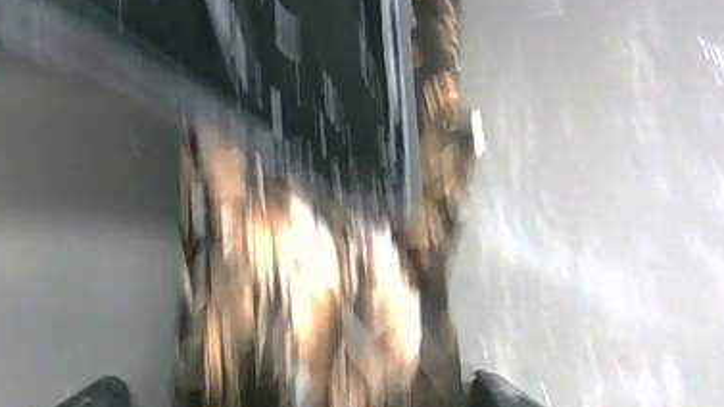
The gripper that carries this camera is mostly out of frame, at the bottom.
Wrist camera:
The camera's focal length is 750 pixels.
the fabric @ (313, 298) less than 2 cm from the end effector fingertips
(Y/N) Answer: N
